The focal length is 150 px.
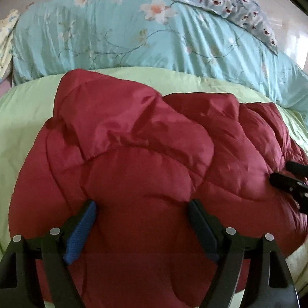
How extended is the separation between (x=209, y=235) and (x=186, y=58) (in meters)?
0.579

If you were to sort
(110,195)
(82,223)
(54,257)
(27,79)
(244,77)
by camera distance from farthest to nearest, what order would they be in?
(244,77) → (27,79) → (110,195) → (82,223) → (54,257)

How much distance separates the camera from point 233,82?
0.515m

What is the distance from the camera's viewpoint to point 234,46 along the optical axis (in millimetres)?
426

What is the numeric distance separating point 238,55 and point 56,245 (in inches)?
27.83

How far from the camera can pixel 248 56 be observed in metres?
0.439

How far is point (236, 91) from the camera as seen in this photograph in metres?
0.524

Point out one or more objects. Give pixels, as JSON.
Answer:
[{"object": "pale blue flowered duvet", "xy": [115, 41]}, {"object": "dark red padded jacket", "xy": [139, 154]}]

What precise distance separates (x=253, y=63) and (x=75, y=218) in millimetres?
738

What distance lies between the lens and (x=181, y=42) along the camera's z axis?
437mm

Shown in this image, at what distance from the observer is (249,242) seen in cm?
6.3

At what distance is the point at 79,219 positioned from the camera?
75mm

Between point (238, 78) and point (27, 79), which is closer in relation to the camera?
point (27, 79)

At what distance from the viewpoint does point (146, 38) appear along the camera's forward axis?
0.430m

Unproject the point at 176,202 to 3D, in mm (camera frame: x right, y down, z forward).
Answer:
(17, 35, 105)

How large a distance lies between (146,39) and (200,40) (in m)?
0.198

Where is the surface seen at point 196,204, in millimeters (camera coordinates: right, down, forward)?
(29, 34, 95)

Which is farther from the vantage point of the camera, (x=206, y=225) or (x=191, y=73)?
(x=191, y=73)
